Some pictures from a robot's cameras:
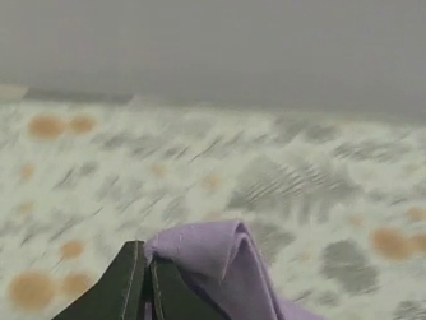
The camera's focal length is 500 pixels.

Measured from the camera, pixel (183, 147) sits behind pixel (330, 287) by 8.9 cm.
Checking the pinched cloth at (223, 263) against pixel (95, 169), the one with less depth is the pinched cloth at (223, 263).
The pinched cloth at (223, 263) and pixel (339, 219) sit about 43.1 cm from each other.
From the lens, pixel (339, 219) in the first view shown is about 54.2 cm away.
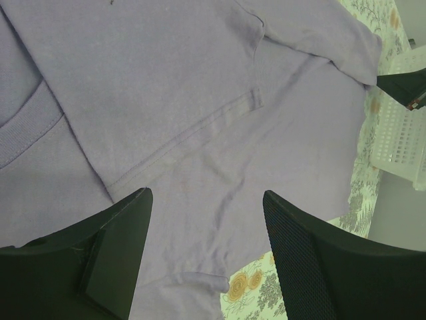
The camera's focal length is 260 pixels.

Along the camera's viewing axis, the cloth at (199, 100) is 23.9 cm out.
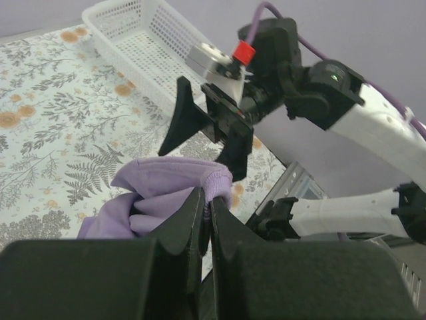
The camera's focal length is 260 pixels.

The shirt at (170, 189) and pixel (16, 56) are 64.9 cm apart.
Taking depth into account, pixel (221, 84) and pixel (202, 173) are 16.9 cm apart.
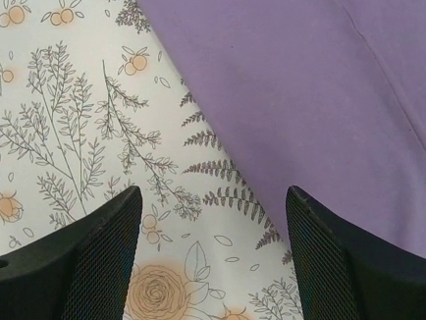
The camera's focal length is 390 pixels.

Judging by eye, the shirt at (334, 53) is 24.1 cm from the camera.
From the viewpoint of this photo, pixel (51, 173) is 26.1 cm away.
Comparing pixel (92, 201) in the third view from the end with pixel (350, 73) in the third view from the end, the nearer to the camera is pixel (92, 201) in the third view from the end.
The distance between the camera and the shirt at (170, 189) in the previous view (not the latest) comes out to 17.4 cm.
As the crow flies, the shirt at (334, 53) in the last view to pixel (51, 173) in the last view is 20.2 cm.
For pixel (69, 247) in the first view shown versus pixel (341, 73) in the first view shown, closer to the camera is pixel (69, 247) in the first view shown.
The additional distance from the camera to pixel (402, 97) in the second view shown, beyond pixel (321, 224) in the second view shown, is 41.8 cm.
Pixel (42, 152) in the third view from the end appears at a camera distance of 16.0 cm.
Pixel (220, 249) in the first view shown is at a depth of 13.2 cm.
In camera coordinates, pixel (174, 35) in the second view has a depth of 21.1 cm.
